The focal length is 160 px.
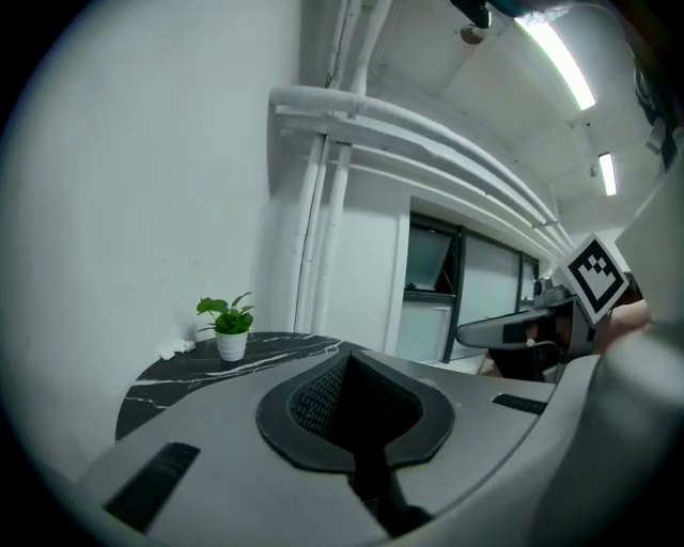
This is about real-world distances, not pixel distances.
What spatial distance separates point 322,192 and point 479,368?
2438 millimetres

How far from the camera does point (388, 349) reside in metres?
1.224

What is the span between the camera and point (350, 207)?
115.0cm

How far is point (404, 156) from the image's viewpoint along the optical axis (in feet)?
3.222

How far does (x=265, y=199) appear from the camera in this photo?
1001 mm

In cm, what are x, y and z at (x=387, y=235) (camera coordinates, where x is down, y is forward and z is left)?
(-29.1, 120.6, -33.0)

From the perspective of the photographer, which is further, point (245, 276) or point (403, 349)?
point (403, 349)

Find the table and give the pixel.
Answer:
[202, 372]

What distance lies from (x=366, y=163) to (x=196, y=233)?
1.259m

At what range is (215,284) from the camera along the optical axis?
1.927 ft

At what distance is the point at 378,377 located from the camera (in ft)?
0.248

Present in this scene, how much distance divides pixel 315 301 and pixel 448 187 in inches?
62.01

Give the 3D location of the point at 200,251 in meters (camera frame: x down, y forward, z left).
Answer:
(-0.079, 0.470, 0.523)

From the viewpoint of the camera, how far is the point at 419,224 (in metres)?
1.526

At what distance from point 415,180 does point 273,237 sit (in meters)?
1.277

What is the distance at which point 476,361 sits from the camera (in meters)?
1.596

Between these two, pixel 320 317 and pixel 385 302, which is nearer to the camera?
pixel 320 317

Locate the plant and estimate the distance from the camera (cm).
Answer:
[227, 321], 40.5 cm

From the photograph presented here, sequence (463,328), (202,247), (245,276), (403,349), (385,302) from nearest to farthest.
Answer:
(463,328), (202,247), (245,276), (385,302), (403,349)
